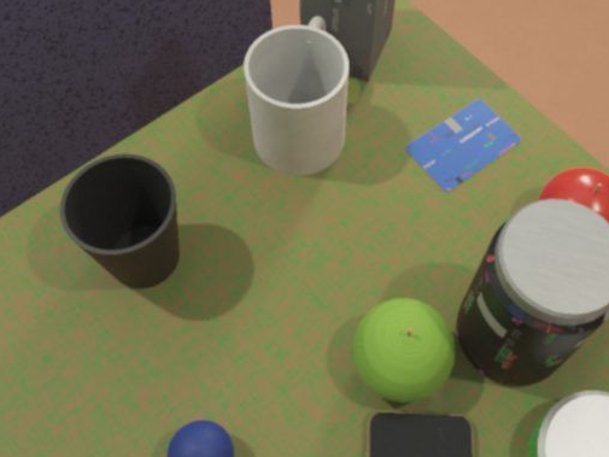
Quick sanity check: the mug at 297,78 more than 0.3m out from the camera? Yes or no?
Yes
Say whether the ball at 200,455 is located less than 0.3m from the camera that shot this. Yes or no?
No
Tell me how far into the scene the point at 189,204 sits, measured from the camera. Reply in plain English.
Estimated at 0.604m.
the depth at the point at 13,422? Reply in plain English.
About 0.532m from the camera.
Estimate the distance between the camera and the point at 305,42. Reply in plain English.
Somewhere near 0.575m.
